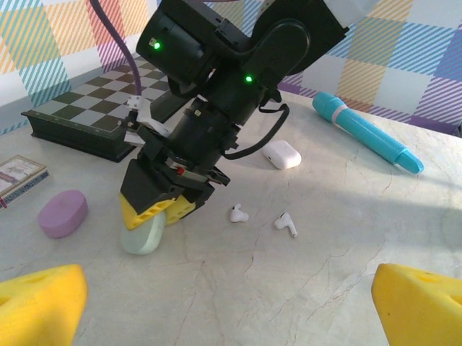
End to end, the teal stick at (368, 133) spans about 23.3 centimeters.
The estimated depth of the purple case at (62, 213) from the camera is 31.8 centimeters.
The pale green charging case at (142, 233) has a depth from the camera of 29.8 centimeters.
Measured from the camera, the white case at (281, 154) is 42.8 centimeters away.
The estimated width of the teal stick at (368, 133) is 3.6 centimeters.
